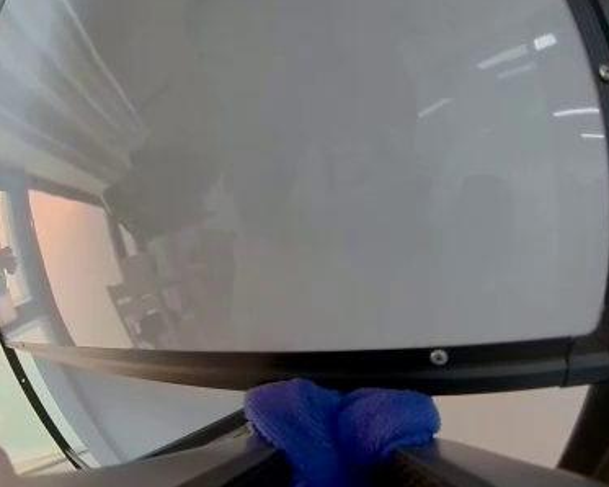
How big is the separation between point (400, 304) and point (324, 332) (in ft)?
0.091

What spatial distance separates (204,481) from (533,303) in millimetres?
109

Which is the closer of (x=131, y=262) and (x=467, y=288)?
(x=467, y=288)

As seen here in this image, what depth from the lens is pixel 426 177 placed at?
0.063 m

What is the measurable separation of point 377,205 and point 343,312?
0.035 metres

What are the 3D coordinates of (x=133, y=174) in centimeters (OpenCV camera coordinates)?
(-7.5, -3.3, 10.2)

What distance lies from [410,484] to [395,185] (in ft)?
0.317

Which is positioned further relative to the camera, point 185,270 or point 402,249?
point 185,270

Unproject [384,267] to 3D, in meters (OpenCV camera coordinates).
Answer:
(0.023, 0.006, 0.070)

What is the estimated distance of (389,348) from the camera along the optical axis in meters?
0.071

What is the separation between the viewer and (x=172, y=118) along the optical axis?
0.090 meters

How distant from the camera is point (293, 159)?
7.6 centimetres

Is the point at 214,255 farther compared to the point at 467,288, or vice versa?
the point at 214,255

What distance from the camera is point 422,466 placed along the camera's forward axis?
0.050m

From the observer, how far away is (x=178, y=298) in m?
0.102

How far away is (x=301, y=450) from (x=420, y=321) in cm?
6.2

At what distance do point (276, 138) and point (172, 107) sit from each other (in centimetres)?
4.9

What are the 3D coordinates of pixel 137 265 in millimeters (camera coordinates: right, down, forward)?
(-79, 7, 109)

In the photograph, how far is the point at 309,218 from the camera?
0.250ft

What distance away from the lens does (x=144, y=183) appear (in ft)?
0.327

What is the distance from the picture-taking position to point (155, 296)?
0.108 metres
